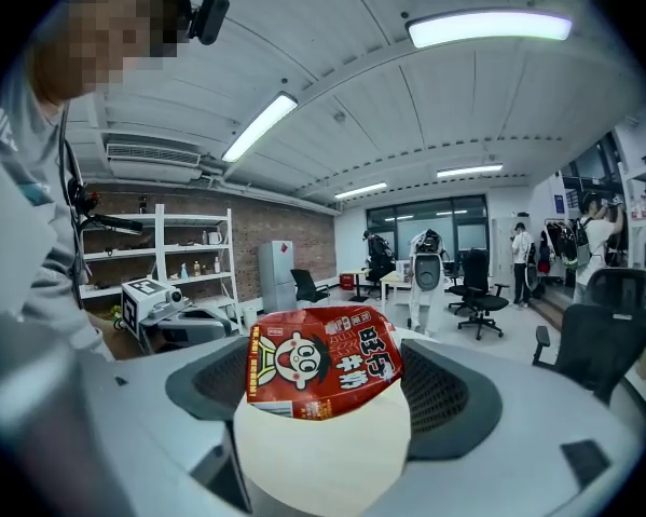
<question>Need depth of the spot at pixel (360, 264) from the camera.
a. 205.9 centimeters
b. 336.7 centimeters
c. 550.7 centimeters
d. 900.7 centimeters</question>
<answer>c</answer>
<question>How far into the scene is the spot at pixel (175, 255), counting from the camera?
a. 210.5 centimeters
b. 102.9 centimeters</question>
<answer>a</answer>
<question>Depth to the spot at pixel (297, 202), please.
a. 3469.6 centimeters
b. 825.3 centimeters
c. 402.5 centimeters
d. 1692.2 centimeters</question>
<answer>c</answer>
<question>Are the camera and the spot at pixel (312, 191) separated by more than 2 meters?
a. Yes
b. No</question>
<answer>a</answer>
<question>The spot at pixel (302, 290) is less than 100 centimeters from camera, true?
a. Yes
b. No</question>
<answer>b</answer>
